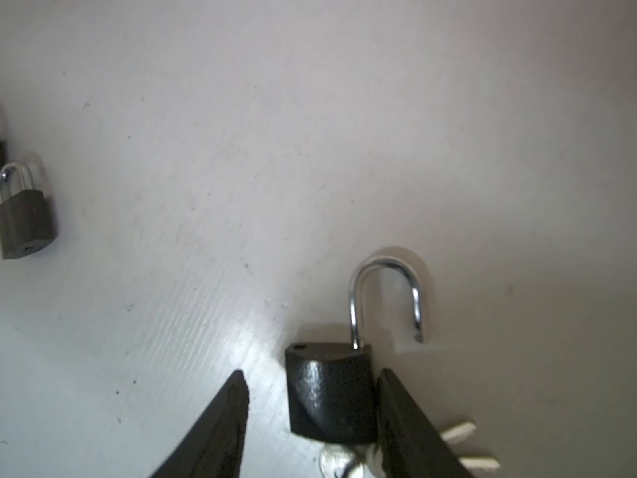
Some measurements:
Does the padlock at (26, 224) have to move farther from or closer to the camera to get to the lock at (331, 381)?
Answer: closer
For the padlock at (26, 224), the stationary target, which direction must the lock at (331, 381) be moved horizontally in the image?
Answer: left
From the padlock at (26, 224), is the lock at (331, 381) down or up in the frame?
Answer: down
